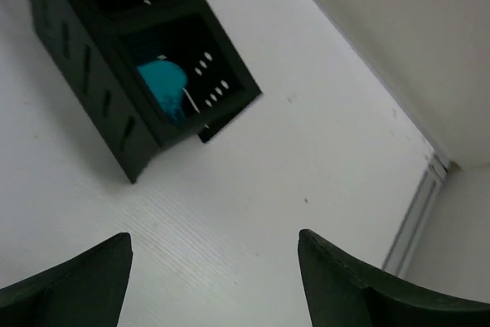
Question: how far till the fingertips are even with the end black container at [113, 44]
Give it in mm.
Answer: I'd say 152 mm.

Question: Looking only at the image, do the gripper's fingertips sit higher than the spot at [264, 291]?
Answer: Yep.

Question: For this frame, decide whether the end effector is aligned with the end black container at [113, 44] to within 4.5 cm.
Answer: nope

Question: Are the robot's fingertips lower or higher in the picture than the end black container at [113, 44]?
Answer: The robot's fingertips are lower in the picture.

